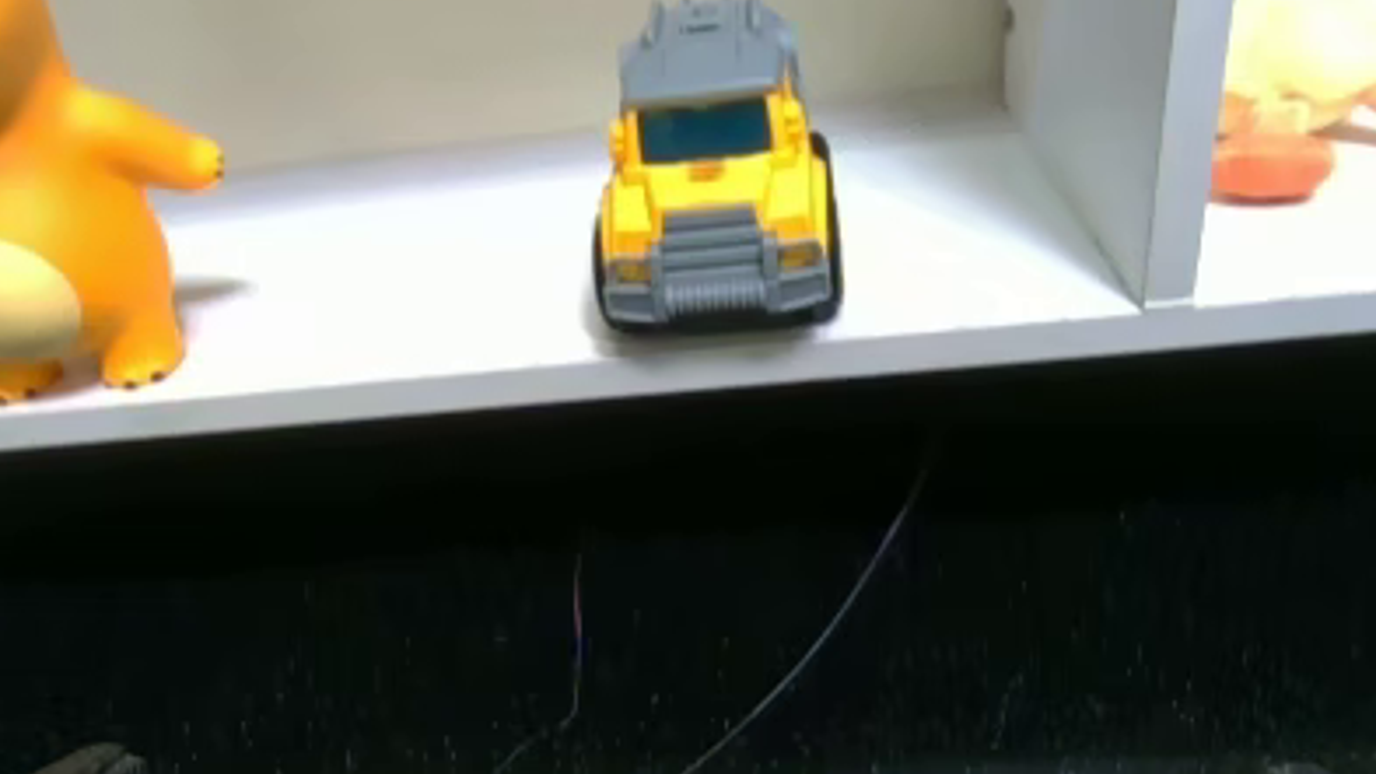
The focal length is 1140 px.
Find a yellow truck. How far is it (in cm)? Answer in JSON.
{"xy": [716, 215], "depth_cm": 26.3}
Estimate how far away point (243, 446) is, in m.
0.485
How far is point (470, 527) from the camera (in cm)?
41.4
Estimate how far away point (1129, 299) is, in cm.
28.7
